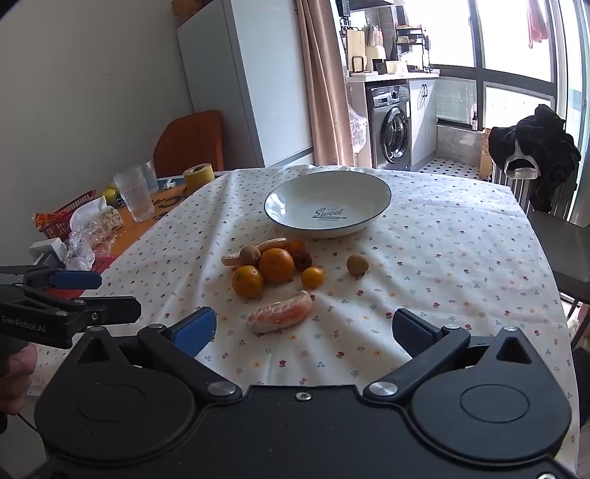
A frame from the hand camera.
- If a level laser beam moves downward across the image from its top, which of the peeled citrus segment or the yellow tape roll does it cross first?
- the yellow tape roll
- Moving sideways, through which edge could the yellow tape roll leave the frame after the shorter trip: right or left?
- left
- In pixel coordinates with the origin at the top-left and y increasing downward, which has the smaller y value: the yellow tape roll or the peeled citrus segment?
- the yellow tape roll
